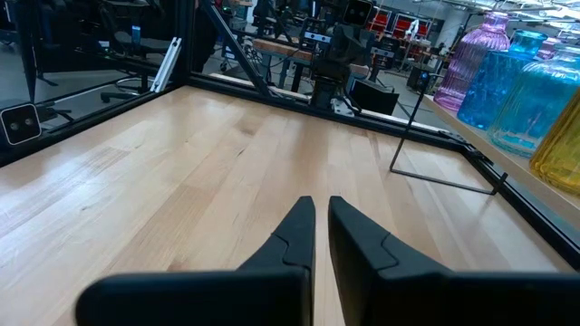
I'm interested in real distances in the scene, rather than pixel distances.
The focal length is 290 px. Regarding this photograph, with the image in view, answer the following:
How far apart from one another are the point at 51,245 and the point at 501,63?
1.545ft

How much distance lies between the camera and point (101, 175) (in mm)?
351

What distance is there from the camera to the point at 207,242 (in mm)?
292

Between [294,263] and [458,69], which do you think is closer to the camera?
[294,263]

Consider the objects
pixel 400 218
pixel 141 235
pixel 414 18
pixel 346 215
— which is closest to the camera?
pixel 346 215

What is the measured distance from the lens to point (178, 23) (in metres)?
0.686

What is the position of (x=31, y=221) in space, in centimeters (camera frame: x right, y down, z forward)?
(-23.7, 5.4, 26.8)

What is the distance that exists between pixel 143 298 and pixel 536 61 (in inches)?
15.05

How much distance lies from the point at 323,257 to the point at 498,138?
0.684ft

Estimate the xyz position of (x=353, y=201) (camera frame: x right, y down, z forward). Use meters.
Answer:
(0.095, 0.055, 0.419)

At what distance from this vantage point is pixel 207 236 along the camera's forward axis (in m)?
0.298

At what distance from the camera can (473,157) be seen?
669mm

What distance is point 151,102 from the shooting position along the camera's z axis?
0.593 metres

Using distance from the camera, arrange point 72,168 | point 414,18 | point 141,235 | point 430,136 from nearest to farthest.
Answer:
point 141,235 → point 72,168 → point 430,136 → point 414,18

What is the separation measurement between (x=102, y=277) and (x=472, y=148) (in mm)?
753

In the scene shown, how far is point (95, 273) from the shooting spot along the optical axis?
0.774ft

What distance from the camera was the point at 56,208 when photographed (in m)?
0.288

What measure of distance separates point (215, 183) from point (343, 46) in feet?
1.071

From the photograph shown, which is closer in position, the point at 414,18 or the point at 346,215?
the point at 346,215

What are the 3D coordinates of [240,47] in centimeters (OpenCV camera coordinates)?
(-11.1, -27.4, 69.3)

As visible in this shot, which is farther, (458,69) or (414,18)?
(414,18)

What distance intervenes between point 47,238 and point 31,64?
73.7 centimetres

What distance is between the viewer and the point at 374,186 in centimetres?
47.1
